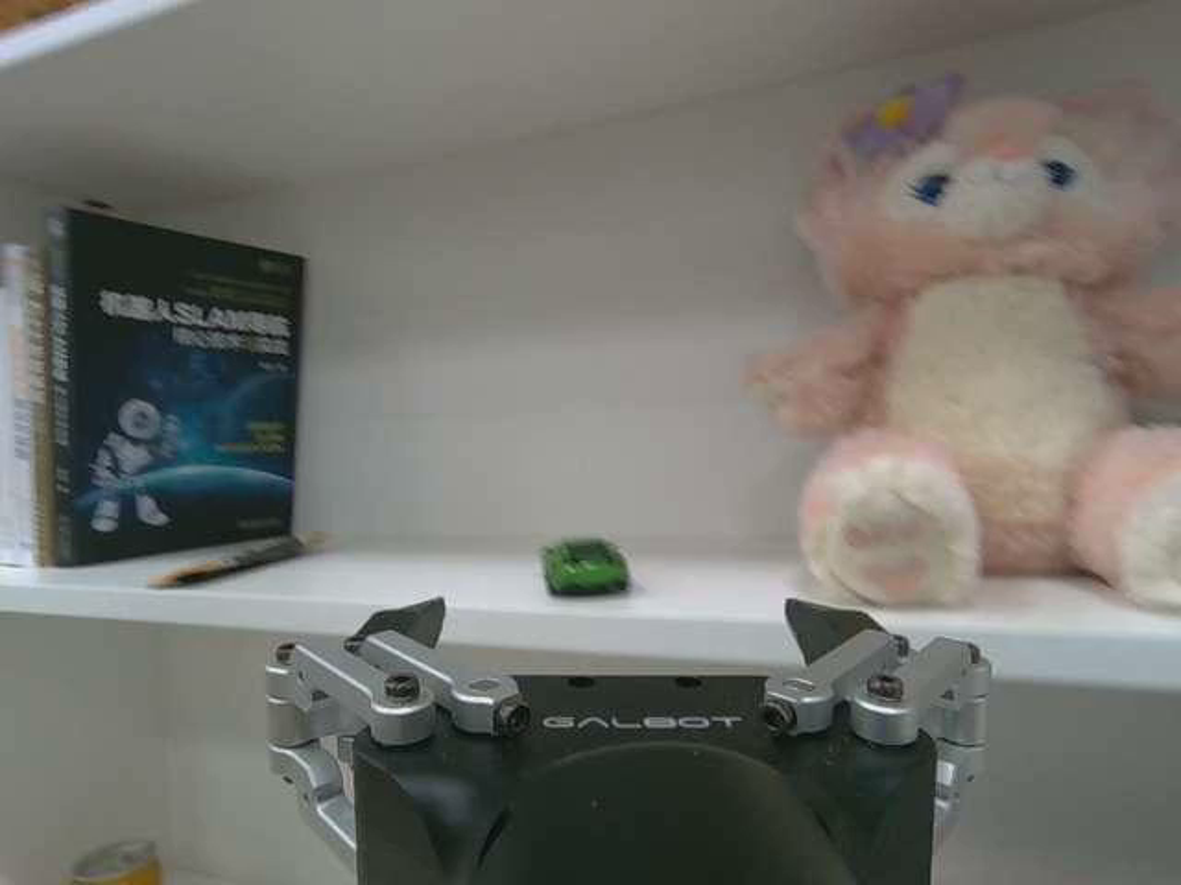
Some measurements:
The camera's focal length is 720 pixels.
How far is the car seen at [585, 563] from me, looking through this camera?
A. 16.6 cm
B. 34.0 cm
B.
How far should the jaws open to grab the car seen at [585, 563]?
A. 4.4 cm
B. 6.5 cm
A.
